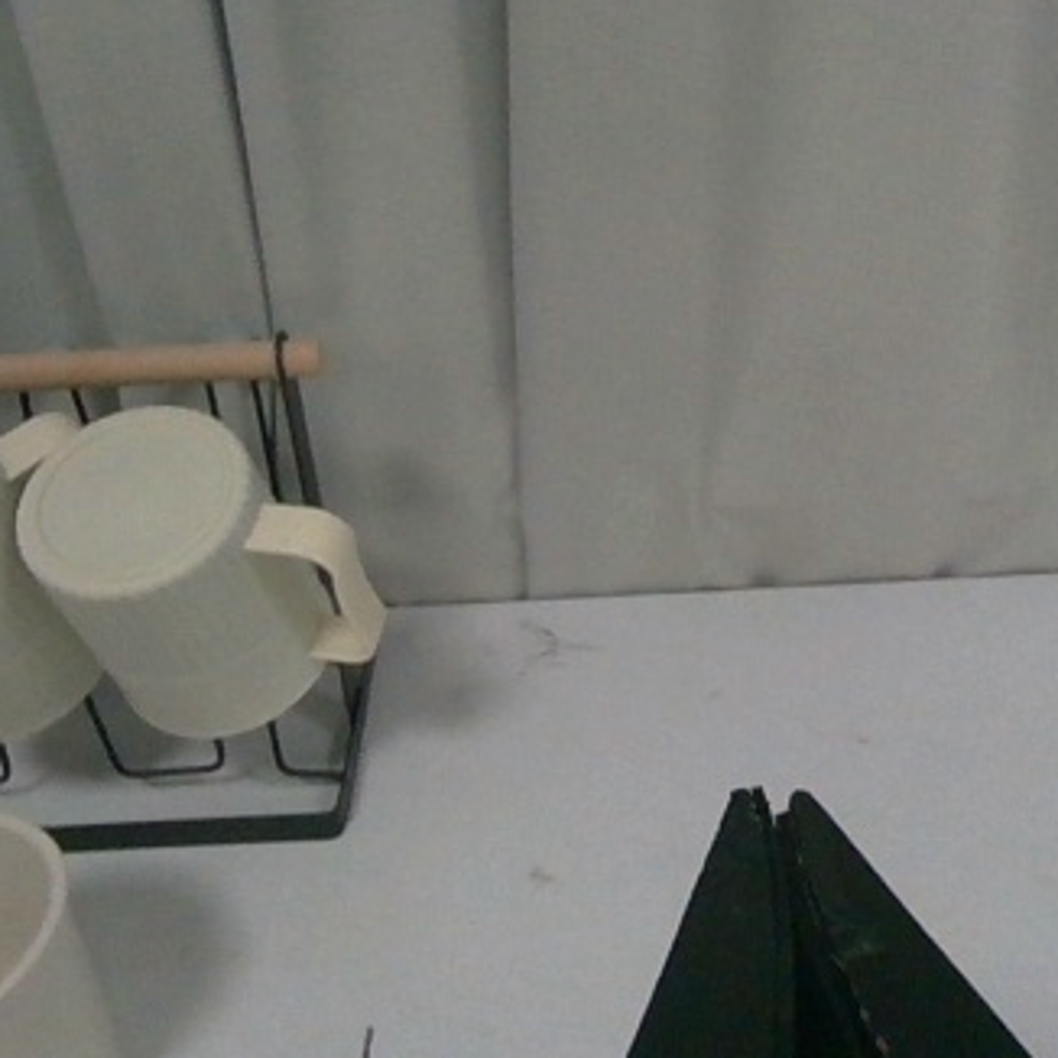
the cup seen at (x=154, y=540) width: 7.7 cm.
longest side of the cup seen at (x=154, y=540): 11.8 cm.
